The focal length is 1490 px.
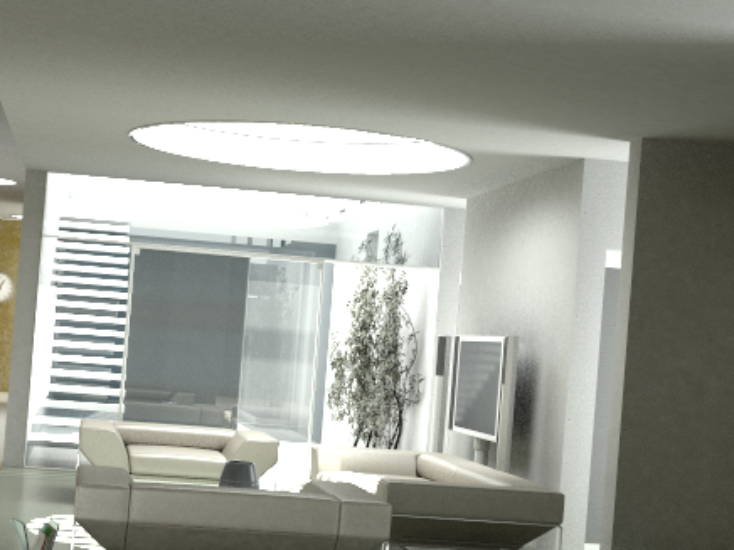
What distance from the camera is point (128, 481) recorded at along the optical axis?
7032mm

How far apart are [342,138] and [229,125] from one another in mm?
918

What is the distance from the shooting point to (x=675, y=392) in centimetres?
920

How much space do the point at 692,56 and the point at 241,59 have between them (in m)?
2.22

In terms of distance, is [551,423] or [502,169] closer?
[551,423]

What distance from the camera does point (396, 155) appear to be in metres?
11.8

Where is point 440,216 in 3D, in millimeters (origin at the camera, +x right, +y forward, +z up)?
(681, 14137, 550)

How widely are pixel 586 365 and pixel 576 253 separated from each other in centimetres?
77

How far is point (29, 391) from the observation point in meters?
13.4

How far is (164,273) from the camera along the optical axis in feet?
44.6

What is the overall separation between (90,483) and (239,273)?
278 inches

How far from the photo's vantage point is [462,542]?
27.6 feet

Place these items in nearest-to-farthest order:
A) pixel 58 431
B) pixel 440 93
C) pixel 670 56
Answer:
pixel 670 56, pixel 440 93, pixel 58 431

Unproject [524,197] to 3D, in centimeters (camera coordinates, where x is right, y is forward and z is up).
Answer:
(120, 1157, 59)

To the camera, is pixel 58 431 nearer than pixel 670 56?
No

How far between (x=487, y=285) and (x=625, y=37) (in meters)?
5.99

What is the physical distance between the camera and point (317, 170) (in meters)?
12.0

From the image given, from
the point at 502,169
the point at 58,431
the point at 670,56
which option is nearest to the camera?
the point at 670,56

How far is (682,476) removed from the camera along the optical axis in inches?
362

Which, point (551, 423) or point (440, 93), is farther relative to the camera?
point (551, 423)

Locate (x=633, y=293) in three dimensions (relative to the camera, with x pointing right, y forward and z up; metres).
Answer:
(1.61, 9.17, -0.12)

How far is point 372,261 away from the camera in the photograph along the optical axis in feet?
46.0

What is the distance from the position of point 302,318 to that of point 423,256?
1.30m
